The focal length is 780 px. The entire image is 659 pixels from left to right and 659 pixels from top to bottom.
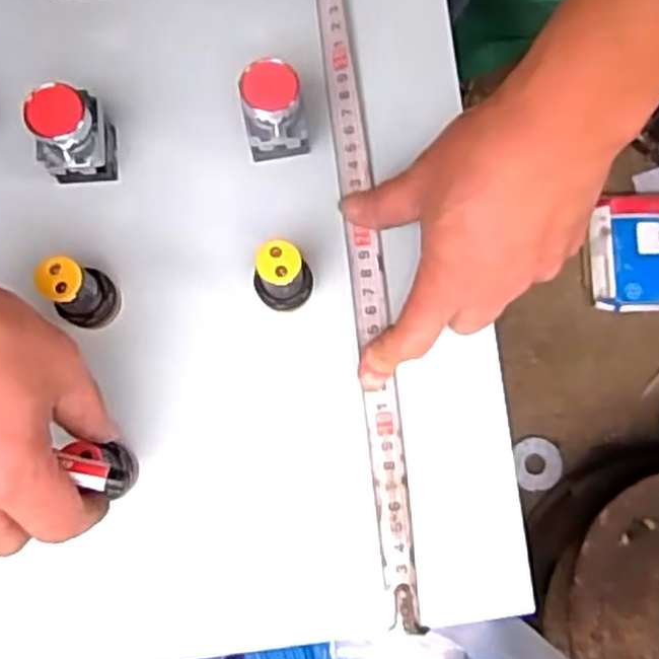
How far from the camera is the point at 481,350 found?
40.4 centimetres

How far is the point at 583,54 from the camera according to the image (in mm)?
285

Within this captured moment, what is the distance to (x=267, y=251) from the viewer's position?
1.173ft

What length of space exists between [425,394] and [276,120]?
0.156 meters

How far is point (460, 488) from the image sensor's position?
1.283ft

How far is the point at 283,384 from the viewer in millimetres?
411

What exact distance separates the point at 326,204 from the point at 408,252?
5.1 centimetres

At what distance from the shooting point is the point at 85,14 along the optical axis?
43.1 cm

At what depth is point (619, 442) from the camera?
918 mm

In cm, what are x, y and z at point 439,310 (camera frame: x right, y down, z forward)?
(5.1, -0.9, 35.7)

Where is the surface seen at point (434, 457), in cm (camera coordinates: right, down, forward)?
(5.4, 6.5, 39.3)

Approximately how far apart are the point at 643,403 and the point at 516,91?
0.713 m

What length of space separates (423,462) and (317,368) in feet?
0.238

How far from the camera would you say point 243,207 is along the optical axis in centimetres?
42.0

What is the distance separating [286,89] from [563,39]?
133 millimetres

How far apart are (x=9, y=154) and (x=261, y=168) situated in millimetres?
134

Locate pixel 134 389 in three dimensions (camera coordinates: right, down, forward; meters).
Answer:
(-0.102, 0.031, 0.414)

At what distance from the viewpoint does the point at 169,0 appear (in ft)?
1.415
